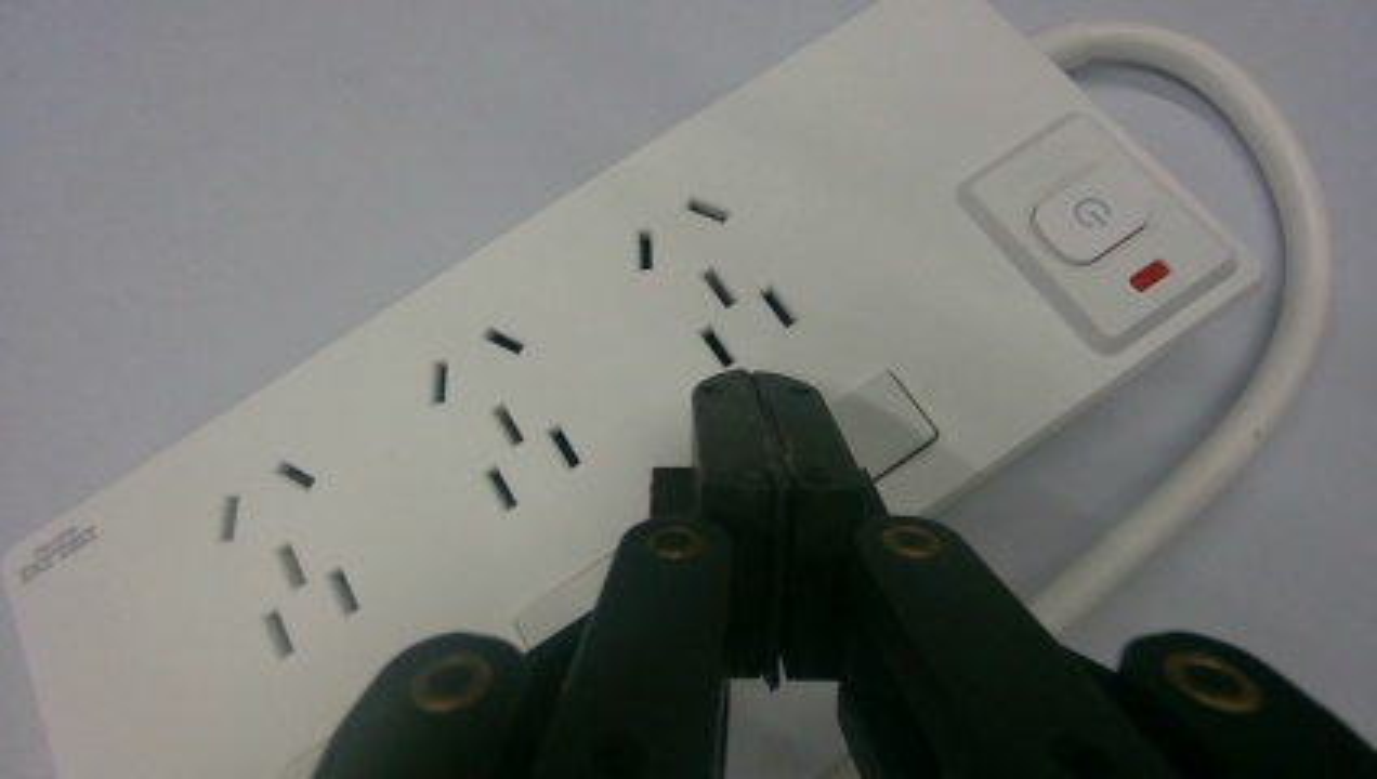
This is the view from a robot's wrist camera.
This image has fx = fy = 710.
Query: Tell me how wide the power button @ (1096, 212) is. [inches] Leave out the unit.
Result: 0.5
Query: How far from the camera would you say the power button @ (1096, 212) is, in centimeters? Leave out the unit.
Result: 12.1
